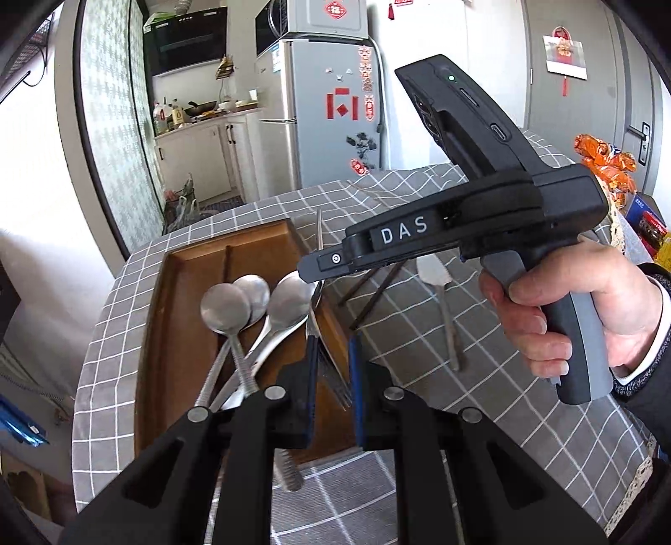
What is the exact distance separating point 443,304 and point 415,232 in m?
0.165

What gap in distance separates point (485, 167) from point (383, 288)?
16.8 centimetres

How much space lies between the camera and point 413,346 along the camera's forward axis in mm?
198

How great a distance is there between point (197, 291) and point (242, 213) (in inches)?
7.87

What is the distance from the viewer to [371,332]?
0.698 feet

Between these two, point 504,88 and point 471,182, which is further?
point 504,88

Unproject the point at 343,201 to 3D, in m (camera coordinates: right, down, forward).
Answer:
(0.018, -0.128, 0.423)

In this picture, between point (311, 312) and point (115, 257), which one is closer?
point (311, 312)

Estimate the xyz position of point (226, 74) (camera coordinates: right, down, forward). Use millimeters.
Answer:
(-907, -1730, 1546)

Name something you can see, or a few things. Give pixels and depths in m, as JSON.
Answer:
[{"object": "fork", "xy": [331, 369], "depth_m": 0.139}, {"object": "fridge", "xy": [327, 105], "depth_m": 0.762}, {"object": "brown wooden tray", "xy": [176, 318], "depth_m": 0.221}, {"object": "steel server", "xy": [440, 297], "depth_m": 0.236}]

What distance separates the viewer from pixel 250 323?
0.686 ft

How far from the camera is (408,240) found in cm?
8.9

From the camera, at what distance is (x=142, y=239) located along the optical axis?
3.052 ft

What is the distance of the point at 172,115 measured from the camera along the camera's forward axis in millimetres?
1443

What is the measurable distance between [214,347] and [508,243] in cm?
21.9

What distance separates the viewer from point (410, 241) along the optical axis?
0.089 metres

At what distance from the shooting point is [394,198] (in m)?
0.428

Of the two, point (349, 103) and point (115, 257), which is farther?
point (349, 103)
